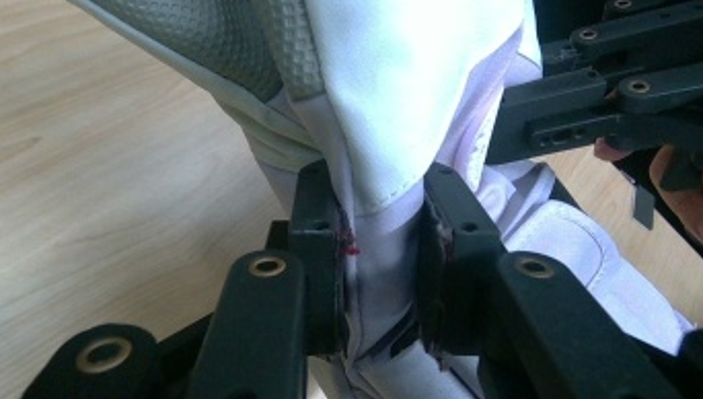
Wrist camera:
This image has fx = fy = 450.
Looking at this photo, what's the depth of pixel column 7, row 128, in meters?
0.22
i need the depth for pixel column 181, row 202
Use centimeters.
25
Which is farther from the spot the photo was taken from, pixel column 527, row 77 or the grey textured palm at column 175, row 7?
pixel column 527, row 77
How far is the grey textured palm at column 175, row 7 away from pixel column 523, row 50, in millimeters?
98
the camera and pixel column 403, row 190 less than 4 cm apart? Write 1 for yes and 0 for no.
0
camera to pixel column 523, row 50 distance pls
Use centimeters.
13
